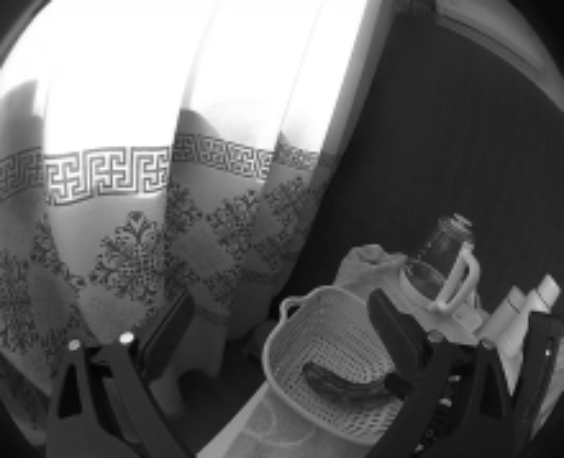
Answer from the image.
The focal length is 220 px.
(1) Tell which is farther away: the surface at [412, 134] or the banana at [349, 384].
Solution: The surface at [412, 134]
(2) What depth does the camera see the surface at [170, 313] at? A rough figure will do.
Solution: Around 3 in
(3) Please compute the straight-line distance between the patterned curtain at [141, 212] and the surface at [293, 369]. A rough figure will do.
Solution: Around 10 in
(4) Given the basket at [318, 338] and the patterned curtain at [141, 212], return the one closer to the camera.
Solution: The patterned curtain
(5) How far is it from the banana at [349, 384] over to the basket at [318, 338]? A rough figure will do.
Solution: Around 3 in
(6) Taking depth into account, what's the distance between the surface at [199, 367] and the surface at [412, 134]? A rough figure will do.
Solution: Around 52 in
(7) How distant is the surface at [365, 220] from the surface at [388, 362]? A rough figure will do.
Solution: Around 29 in
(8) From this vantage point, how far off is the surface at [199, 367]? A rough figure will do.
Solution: Around 28 in
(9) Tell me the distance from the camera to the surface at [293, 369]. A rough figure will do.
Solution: Around 8 in
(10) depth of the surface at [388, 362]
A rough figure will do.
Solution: Around 8 in
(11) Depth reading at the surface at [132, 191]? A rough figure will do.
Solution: Around 7 in
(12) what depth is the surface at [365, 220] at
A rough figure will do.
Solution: Around 35 in
